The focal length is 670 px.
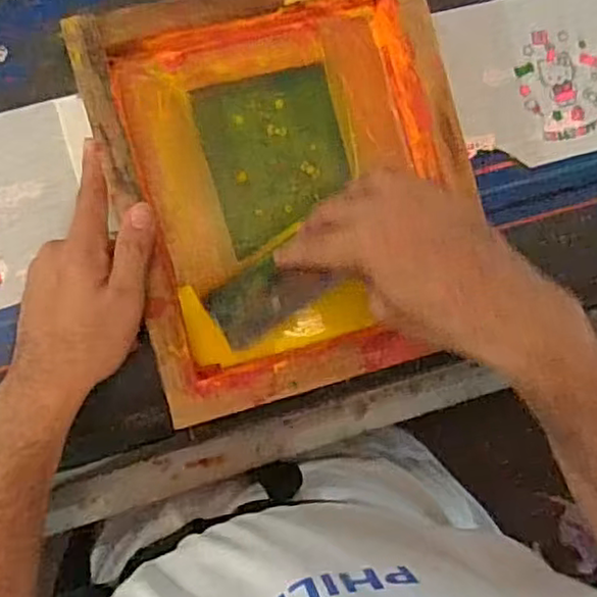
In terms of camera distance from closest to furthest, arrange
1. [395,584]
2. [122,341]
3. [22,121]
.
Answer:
[395,584], [122,341], [22,121]

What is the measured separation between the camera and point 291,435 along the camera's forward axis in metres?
0.517

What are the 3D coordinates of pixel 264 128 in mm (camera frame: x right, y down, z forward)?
(-26, -131, 499)

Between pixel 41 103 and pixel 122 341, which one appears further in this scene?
pixel 41 103

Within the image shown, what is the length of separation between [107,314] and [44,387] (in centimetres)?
5.7

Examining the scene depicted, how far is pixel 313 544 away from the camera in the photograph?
1.185 feet

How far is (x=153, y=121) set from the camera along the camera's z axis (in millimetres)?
485

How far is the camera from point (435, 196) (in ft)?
1.262

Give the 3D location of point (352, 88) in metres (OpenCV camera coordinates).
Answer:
(0.042, -0.165, 0.511)

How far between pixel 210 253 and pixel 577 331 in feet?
0.851

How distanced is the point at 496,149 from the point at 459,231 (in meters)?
0.198

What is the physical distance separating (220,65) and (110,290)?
0.196 metres

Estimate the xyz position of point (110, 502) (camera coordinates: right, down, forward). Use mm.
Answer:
(-139, 148, 500)

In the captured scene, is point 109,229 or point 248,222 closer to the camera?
point 109,229

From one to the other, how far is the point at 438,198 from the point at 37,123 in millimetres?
292

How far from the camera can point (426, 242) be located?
360 mm

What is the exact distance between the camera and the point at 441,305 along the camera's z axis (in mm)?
359

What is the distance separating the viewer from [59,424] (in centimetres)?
40.8

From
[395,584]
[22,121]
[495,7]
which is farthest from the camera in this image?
[495,7]

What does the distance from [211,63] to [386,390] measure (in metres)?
0.282

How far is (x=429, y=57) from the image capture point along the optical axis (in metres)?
0.467

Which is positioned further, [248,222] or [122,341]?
[248,222]

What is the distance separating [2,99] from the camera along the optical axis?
0.476 m
